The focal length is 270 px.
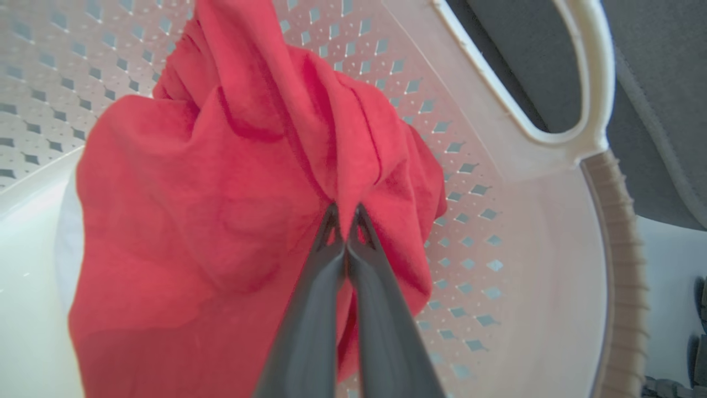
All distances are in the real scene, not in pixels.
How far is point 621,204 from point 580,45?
2.17 inches

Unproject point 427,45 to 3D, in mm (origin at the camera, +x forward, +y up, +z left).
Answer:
(113, 61, -31)

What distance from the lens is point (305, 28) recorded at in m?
0.137

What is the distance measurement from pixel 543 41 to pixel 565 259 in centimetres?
22.2

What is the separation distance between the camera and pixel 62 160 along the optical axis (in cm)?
14.8

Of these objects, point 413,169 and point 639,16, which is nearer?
point 413,169

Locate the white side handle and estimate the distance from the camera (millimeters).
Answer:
(596,83), 83 millimeters

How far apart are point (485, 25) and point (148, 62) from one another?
296mm

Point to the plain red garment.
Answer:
[221, 193]

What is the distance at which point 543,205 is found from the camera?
0.365ft

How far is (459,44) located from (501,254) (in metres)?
0.094

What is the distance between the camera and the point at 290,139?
0.126 m

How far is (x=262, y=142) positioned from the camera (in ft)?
0.418

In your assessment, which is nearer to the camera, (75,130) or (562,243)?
(562,243)

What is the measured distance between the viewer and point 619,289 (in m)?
0.087

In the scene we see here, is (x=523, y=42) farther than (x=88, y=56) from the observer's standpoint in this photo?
Yes

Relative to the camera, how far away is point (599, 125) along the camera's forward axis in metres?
0.087

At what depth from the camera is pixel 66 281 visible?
0.478 ft

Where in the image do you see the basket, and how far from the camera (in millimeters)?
[530, 249], 116 millimeters

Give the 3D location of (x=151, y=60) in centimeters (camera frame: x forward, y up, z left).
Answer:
(14.2, 7.1, 11.1)
